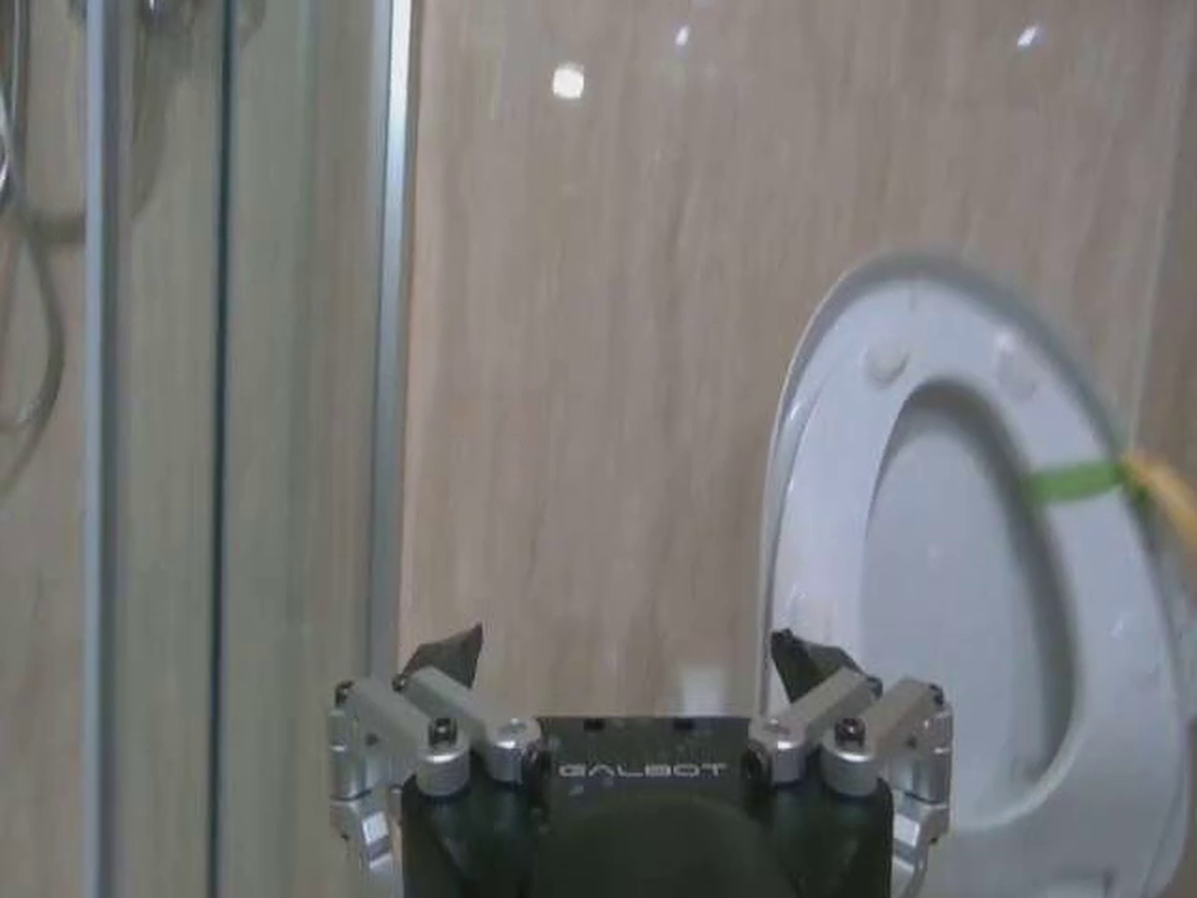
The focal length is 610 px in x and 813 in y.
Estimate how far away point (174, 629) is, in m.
0.424
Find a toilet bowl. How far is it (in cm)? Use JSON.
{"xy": [917, 552], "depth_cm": 60.4}
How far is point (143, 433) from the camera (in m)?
0.413
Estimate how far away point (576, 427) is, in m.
0.860
